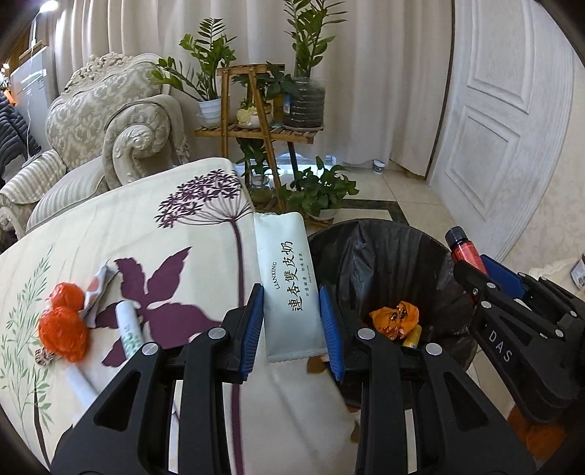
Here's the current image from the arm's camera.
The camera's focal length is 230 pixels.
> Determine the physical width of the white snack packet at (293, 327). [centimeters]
2.7
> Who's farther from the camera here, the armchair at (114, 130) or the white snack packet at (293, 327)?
armchair
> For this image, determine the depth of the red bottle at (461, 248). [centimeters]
14.6
